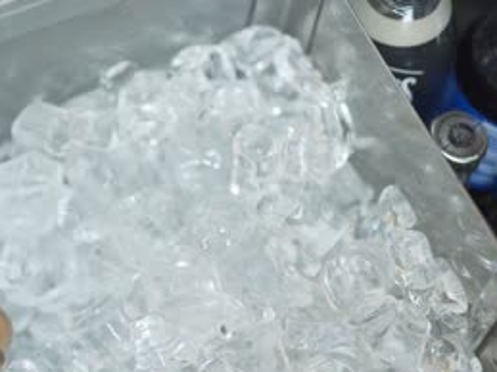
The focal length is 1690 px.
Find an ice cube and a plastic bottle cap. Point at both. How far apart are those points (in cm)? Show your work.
Ice cube: pixel (27, 194), depth ≈ 68.8 cm
Plastic bottle cap: pixel (461, 140), depth ≈ 70.0 cm
Difference across the image ≈ 18.1 cm
Depth difference = 70.0 − 68.8 = 1.2 cm
Straight-line distance = √(difference across the image² + depth difference²) = √(18.1² + 1.2²) = 18.1 cm
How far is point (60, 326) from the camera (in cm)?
67.1
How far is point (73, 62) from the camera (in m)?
0.71
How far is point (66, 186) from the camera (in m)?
0.69
